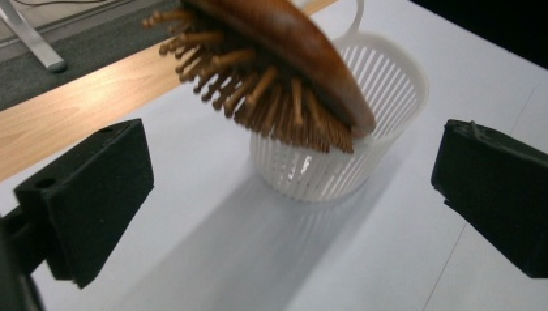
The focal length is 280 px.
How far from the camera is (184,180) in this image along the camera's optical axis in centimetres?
24.4

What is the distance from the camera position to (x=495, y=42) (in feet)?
1.743

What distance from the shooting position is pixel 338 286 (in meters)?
0.211

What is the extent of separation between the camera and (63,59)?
1148 mm

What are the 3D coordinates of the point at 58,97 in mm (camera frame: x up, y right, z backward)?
(61, -228, -296)

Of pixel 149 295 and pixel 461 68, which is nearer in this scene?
pixel 149 295

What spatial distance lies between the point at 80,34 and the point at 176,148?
138.5 cm

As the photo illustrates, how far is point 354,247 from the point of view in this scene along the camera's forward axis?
0.229m

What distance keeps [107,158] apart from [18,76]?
144.7 centimetres

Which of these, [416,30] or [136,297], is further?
[416,30]

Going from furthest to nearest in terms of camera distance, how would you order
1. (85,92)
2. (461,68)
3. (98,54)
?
(98,54) → (461,68) → (85,92)

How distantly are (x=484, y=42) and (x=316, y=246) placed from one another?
1.462ft

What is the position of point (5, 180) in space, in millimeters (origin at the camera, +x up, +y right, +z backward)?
(-20, -216, -227)

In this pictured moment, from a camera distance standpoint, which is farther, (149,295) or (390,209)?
(390,209)

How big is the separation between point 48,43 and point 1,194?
4.372 feet

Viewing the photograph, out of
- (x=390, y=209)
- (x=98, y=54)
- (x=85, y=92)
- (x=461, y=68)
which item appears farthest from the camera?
(x=98, y=54)

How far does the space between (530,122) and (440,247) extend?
238 millimetres

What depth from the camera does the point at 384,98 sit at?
0.794 feet

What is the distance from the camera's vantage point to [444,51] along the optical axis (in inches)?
16.22

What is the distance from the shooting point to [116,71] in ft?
1.072

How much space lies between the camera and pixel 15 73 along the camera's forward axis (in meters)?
1.111

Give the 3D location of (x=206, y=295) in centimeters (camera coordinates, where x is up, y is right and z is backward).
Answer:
(-9.8, -4.7, -19.7)

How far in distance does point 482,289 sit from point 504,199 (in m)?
0.214
